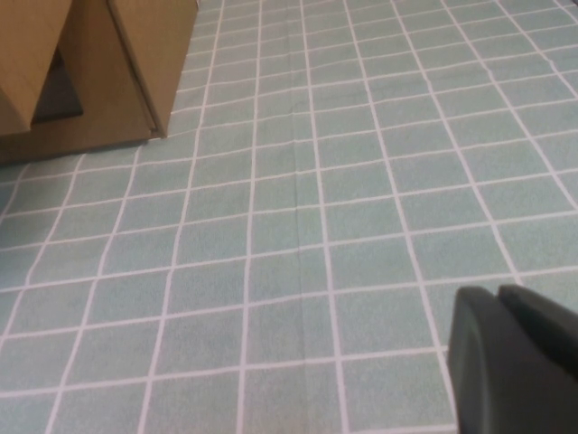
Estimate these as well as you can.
Distance, pixel (489, 241) to the bare teal grid counter at (361, 181) (cm)? Digits only. -> 9.7
So how much further back is pixel (263, 200) than pixel (272, 330), then (cm)? Digits only. -> 8.5
how far is pixel (339, 145) from pixel (215, 327) in real life
Use cm. Digits only. -> 18.1
Where along the depth axis is the bare teal grid counter at (361, 181), counting from the camera (cm)? Digits only. -> 37.3
